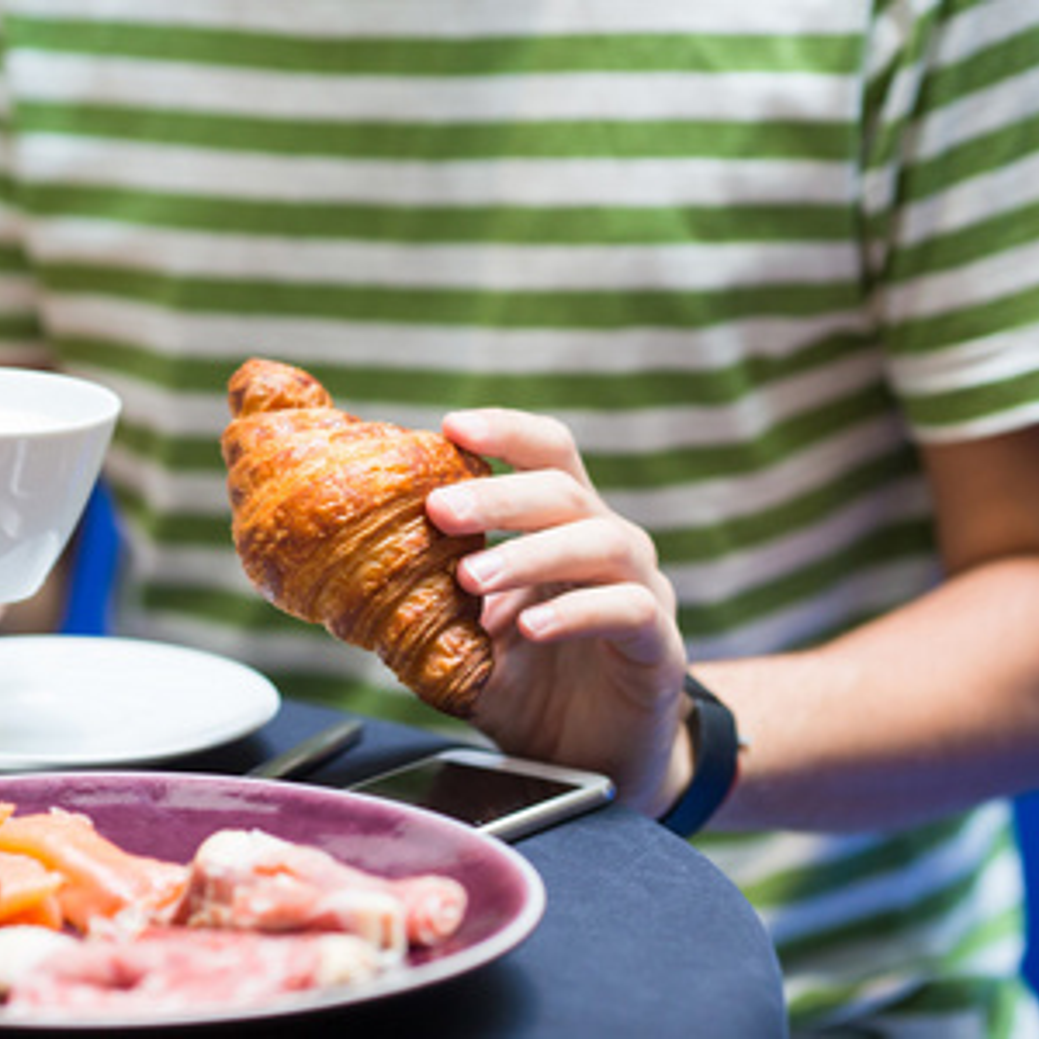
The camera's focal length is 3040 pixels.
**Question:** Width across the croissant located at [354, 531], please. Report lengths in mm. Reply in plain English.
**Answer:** The span of the croissant located at [354, 531] from edge to edge is 81 millimeters.

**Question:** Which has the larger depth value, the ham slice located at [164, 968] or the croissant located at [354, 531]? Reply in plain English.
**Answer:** Ranking the ham slice located at [164, 968] and the croissant located at [354, 531] by depth, the farther comes out as the croissant.

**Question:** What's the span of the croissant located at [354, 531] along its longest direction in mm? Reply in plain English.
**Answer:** At full length, the croissant located at [354, 531] measures close to 133 millimeters.

